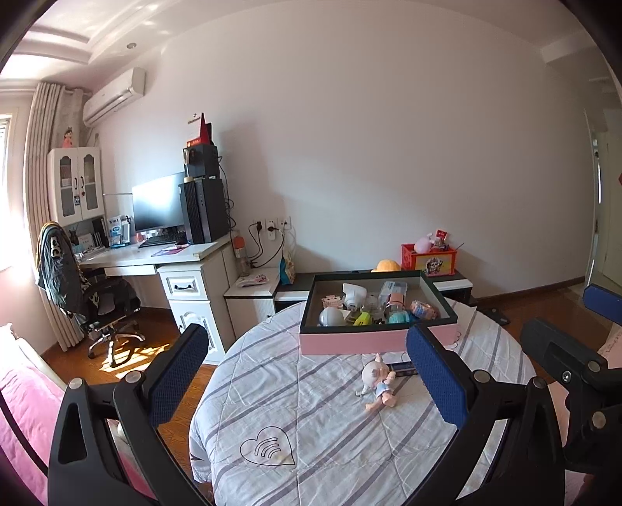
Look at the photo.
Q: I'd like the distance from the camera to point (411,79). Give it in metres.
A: approx. 1.20m
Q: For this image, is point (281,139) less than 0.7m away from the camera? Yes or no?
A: no
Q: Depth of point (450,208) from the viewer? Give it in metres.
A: approx. 1.42m
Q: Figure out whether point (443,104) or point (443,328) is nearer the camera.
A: point (443,328)
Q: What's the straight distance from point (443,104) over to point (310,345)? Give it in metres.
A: approx. 1.76m
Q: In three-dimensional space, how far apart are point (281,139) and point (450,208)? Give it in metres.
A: approx. 1.24m
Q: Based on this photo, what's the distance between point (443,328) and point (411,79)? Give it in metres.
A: approx. 1.66m
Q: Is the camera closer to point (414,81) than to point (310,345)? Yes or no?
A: no
